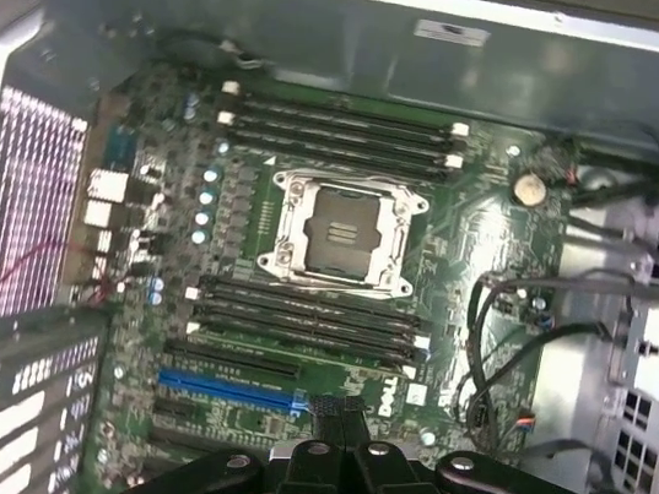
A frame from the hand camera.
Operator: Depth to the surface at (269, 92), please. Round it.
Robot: approx. 32 centimeters
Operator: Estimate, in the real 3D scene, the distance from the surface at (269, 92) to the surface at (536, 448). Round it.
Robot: approx. 30 centimeters
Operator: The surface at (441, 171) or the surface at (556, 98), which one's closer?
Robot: the surface at (556, 98)
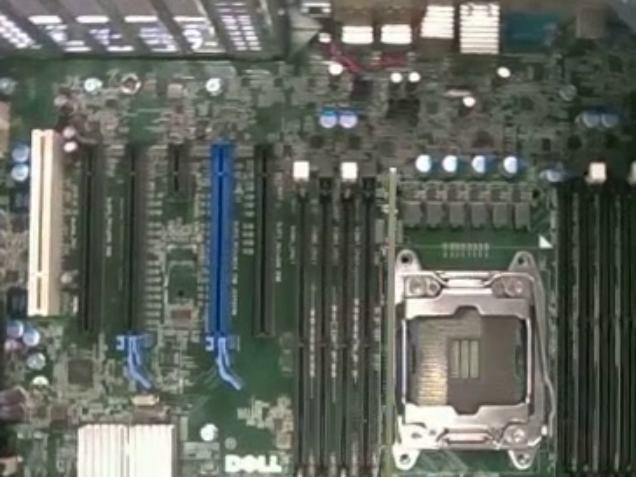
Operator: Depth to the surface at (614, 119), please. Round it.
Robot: approx. 32 centimeters
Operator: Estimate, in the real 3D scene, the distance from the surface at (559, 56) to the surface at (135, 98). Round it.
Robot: approx. 21 centimeters
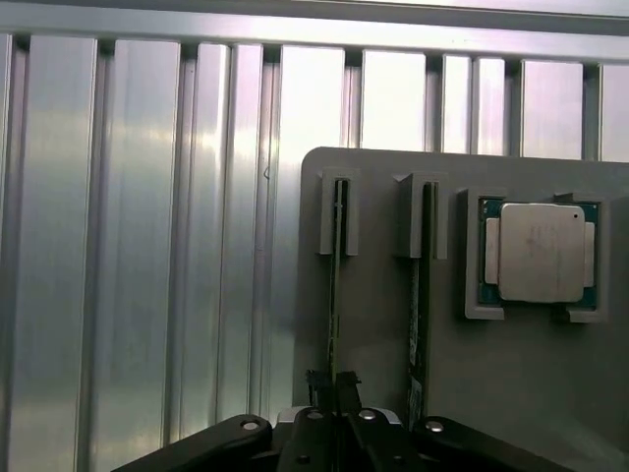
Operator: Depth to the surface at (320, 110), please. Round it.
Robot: approx. 19 centimeters
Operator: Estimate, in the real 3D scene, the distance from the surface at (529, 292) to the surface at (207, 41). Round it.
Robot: approx. 19 centimeters
